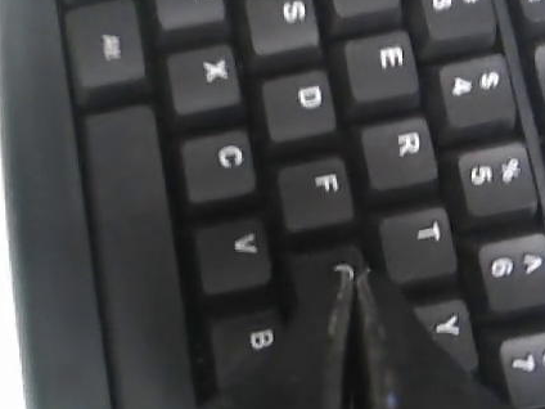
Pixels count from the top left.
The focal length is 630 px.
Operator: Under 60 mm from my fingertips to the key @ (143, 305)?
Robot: yes
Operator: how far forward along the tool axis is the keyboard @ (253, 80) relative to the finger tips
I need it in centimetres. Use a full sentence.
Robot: For the fingertips to be even with the keyboard @ (253, 80), the arm must advance 3.6 cm.
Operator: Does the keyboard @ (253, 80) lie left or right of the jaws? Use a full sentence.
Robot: In this image, the keyboard @ (253, 80) sits on the gripper's left.
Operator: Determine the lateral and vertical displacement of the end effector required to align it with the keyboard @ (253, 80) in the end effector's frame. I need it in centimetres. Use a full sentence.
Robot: In the gripper's frame, pointing the fingers straight at the keyboard @ (253, 80) calls for a shift of 2.1 cm left and 4.4 cm up.
